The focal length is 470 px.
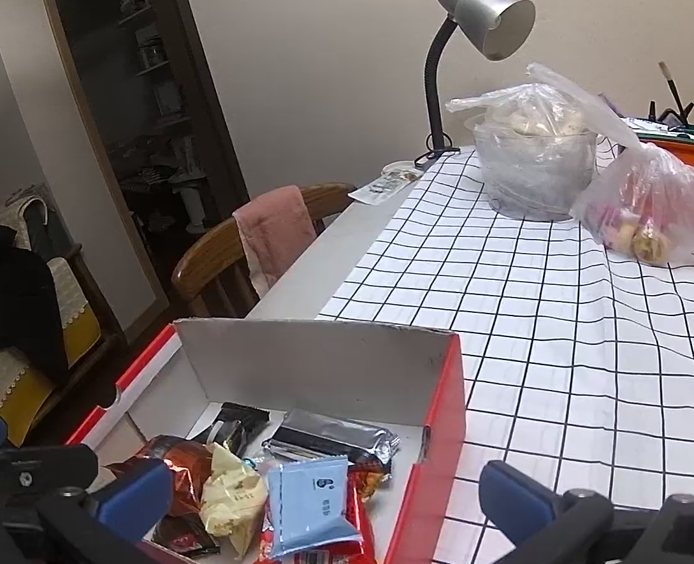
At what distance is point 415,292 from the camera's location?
60.2 cm

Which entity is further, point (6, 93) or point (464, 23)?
point (6, 93)

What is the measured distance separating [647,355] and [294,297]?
1.481 feet

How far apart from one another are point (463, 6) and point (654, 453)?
744mm

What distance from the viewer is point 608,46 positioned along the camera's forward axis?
830mm

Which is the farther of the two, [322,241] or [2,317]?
[2,317]

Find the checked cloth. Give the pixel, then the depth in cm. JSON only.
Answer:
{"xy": [625, 366], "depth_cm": 40.5}

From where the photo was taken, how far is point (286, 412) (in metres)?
0.454

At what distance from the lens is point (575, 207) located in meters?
0.666

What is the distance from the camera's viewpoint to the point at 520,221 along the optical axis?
2.379ft

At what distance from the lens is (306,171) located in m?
1.298

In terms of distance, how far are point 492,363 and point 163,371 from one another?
1.071ft

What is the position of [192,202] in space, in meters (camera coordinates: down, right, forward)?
(-0.593, -1.104, 3.280)

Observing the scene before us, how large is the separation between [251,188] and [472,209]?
0.803m

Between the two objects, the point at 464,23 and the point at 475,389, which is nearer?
the point at 475,389

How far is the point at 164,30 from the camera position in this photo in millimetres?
2418

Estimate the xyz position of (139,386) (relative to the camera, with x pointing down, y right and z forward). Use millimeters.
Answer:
(91, -189, 395)

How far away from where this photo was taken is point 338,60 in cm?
109.3
